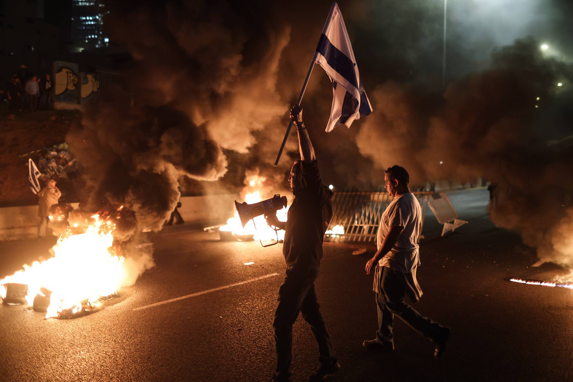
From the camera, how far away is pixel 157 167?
25.1 ft

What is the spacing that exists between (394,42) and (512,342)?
1082 cm

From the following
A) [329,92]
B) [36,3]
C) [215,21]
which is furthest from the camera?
[36,3]

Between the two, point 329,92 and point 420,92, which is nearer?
point 420,92

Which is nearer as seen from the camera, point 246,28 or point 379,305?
point 379,305

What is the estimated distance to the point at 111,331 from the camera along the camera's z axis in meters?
4.62

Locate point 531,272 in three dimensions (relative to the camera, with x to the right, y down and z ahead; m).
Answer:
(3.96, 1.31, 6.87)

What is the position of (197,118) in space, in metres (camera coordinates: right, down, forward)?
(-1.85, -1.51, 8.84)

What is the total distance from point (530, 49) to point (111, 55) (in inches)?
963

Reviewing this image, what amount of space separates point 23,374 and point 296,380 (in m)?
2.36

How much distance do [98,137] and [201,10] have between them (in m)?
3.23

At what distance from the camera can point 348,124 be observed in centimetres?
484

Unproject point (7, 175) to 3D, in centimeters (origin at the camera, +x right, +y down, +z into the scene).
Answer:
(-880, -50, 1338)

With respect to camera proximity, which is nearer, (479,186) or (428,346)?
(428,346)

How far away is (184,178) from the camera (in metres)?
17.1

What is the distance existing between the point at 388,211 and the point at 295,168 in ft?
3.24

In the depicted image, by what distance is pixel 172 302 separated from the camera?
5.62m

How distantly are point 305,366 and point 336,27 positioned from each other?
352 cm

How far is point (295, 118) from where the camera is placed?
3414 millimetres

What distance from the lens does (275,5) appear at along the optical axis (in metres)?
9.88

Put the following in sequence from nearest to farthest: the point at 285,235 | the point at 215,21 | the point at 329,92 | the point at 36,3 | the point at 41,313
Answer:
the point at 285,235, the point at 41,313, the point at 215,21, the point at 329,92, the point at 36,3

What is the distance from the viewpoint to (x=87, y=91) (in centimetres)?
1848

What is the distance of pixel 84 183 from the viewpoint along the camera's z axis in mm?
13734
